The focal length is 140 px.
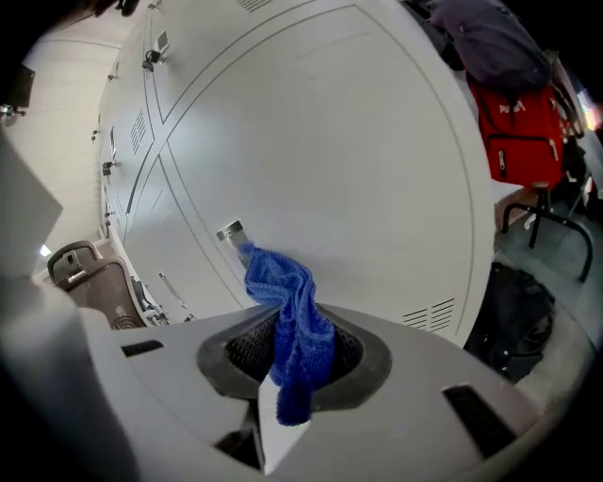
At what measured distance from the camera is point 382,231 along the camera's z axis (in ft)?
0.370

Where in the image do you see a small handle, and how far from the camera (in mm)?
(230,232), 154 mm

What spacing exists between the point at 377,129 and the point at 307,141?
0.181ft

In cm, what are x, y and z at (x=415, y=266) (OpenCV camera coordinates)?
(11.1, 2.7, 11.5)

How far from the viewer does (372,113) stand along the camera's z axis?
3.14 inches

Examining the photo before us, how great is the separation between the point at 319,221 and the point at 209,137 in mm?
146

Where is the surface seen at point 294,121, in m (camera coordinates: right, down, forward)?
(-0.005, -0.095, 0.097)

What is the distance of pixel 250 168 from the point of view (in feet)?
0.396

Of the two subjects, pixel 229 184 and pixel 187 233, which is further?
pixel 187 233

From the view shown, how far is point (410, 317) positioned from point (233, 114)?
0.300 meters

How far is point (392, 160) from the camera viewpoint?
3.54 inches

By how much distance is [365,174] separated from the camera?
0.100 meters

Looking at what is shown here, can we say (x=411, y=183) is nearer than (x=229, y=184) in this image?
Yes

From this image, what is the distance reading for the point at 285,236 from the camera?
0.454 ft

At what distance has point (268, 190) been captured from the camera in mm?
125

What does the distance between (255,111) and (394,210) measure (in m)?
0.148

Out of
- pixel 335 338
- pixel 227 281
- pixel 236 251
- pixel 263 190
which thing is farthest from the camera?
pixel 227 281

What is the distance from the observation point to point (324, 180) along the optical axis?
0.110 m
